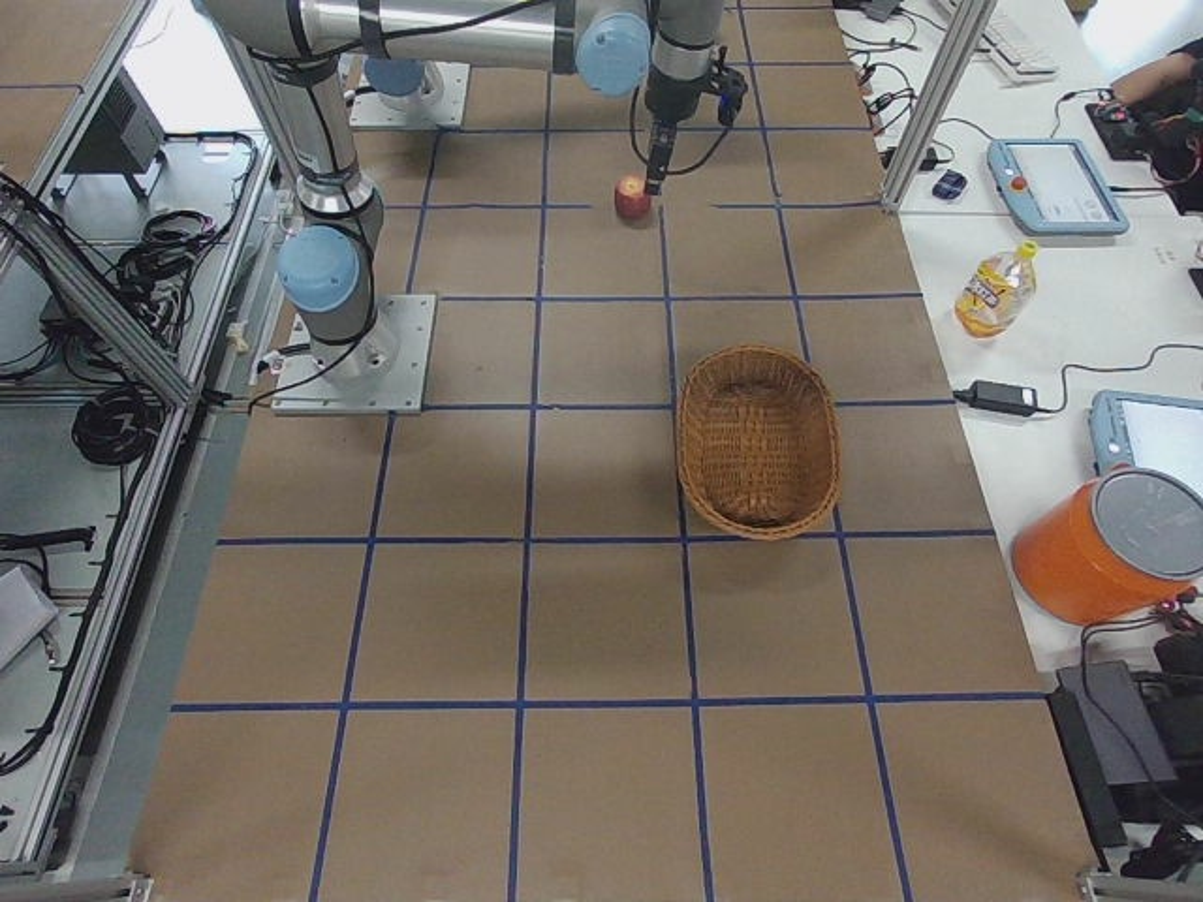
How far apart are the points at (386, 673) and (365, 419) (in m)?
0.424
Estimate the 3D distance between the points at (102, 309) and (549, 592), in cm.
137.5
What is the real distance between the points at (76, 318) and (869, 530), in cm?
174.9
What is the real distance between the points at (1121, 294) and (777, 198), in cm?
71.4
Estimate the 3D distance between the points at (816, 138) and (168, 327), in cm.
185.5
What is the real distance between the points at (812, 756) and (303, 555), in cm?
78.1
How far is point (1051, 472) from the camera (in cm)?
120.0
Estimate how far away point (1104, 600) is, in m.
0.968
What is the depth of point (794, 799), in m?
0.887
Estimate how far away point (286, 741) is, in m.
0.925
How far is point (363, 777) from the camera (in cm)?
90.2
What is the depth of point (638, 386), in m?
1.202
